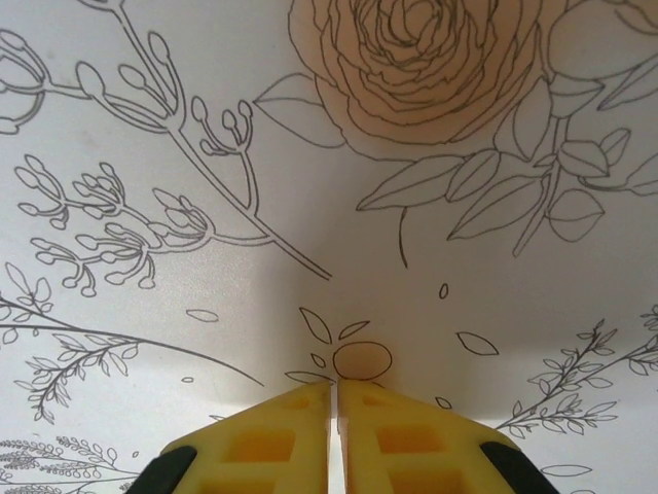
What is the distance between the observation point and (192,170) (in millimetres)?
72

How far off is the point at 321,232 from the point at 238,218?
0.016 m

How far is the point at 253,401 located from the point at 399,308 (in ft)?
0.141

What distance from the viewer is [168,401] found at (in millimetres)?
98

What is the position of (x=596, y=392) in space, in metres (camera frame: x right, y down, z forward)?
(0.057, 0.031, 0.085)

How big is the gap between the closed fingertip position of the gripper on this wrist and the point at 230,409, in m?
0.026

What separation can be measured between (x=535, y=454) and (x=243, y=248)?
84 millimetres

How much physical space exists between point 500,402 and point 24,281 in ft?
0.352

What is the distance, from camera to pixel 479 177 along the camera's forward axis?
2.67 inches

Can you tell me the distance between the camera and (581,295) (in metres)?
0.076

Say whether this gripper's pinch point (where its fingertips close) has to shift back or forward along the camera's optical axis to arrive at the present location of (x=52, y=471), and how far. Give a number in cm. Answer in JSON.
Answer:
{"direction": "forward", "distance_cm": 2.1}

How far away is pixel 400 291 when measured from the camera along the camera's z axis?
7.9 centimetres

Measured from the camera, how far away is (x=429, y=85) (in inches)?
2.46

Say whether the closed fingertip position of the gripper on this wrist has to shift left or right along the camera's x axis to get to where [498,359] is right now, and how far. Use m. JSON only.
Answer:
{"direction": "right", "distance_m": 0.034}

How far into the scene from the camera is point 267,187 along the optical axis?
72 millimetres

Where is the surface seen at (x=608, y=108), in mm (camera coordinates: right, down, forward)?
(43, -21, 62)

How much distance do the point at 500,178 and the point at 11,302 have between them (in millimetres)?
105

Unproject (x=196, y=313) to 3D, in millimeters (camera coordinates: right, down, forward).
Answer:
(-29, 14, 85)

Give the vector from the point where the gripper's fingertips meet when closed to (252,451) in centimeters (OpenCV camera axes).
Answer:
(-1.6, 0.1, -2.1)

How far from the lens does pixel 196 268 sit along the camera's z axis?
0.080m

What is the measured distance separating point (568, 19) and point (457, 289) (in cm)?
4.7

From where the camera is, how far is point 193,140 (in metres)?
0.069
